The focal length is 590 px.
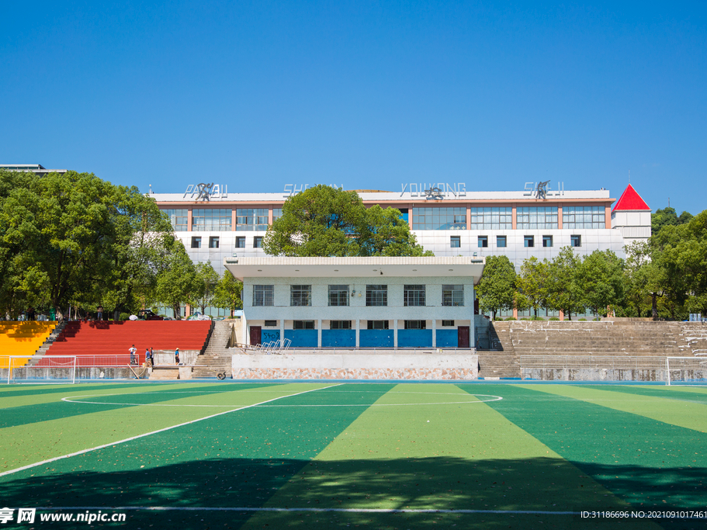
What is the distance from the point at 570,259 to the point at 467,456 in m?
72.3

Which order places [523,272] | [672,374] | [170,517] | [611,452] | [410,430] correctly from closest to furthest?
1. [170,517]
2. [611,452]
3. [410,430]
4. [672,374]
5. [523,272]

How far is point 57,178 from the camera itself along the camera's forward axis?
50.8 meters

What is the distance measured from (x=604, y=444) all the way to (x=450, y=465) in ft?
11.1

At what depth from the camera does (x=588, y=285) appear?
223 feet

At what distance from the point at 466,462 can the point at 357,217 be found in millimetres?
51479

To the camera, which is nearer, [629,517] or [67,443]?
[629,517]

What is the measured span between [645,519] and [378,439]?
5322 millimetres

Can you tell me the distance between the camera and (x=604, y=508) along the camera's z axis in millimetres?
6310

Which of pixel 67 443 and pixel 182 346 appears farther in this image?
pixel 182 346

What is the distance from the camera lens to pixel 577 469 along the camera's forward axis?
811cm

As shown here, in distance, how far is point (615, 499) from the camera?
6.64 m

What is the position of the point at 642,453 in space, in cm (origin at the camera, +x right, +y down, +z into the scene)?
(452, 294, 924)

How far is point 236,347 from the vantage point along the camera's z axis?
1877 inches

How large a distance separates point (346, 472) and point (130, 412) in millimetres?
9220

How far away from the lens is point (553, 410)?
50.5 feet

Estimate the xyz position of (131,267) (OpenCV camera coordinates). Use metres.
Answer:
(-20.51, 0.22, 55.14)

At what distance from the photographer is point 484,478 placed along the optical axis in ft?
25.0

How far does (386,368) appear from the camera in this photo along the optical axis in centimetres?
3773

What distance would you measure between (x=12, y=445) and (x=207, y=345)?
38733mm

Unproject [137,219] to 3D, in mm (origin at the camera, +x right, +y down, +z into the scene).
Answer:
(-20638, -4305, 57081)

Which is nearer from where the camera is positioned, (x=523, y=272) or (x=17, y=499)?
(x=17, y=499)

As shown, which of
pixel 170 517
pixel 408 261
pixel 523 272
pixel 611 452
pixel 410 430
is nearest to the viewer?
pixel 170 517
